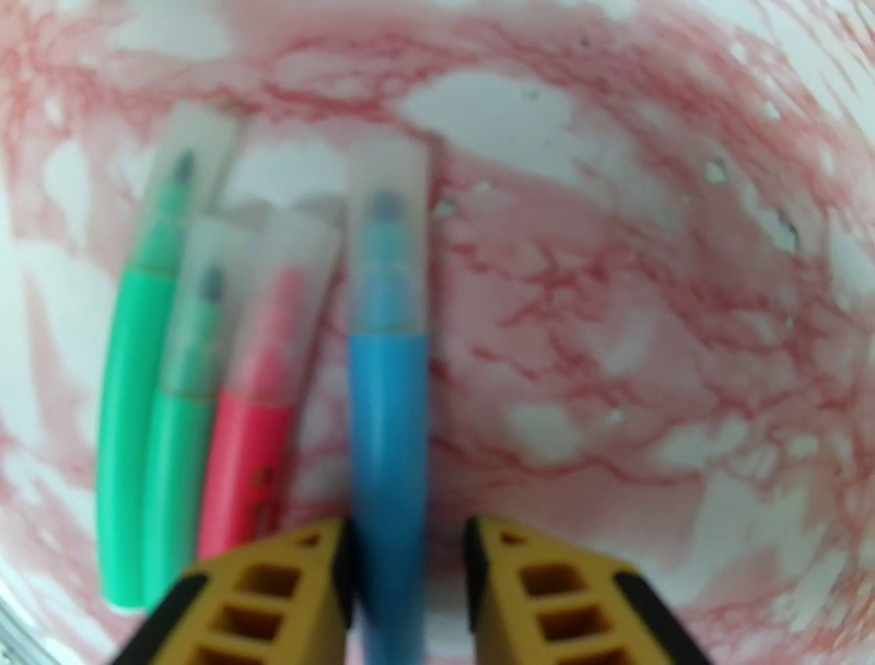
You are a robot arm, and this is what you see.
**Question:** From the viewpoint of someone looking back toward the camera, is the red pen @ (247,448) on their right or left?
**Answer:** Right

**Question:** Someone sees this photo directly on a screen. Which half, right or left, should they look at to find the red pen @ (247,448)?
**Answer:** Left

